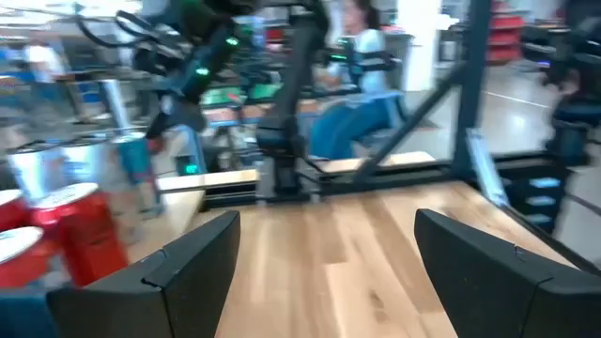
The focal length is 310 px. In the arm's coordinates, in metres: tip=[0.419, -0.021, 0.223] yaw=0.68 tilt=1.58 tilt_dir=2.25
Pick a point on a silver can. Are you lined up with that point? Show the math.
Silver can: pixel (92, 162)
Going straight down, the gripper lands: below the picture
Gap right in the picture ~ -0.283 m
Gap up in the picture ~ 0.270 m
Picture right, in the arm's axes = (cos(yaw), sin(yaw)) = (cos(0.68), sin(0.68)) = (0.778, 0.629)
Picture up, in the arm's axes = (-sin(yaw), cos(yaw)) = (-0.629, 0.778)
Move = gap right * picture right + gap up * picture up = -0.283 * (0.778, 0.629) + 0.270 * (-0.629, 0.778) = (-0.390, 0.032) m
Target = tip + move = (0.419, -0.021) + (-0.390, 0.032) = (0.029, 0.011) m
Length of the move = sqrt((-0.390)**2 + 0.032**2) = 0.391 m
Lined up (within 0.02 m)? 0.391 >= 0.02, so no
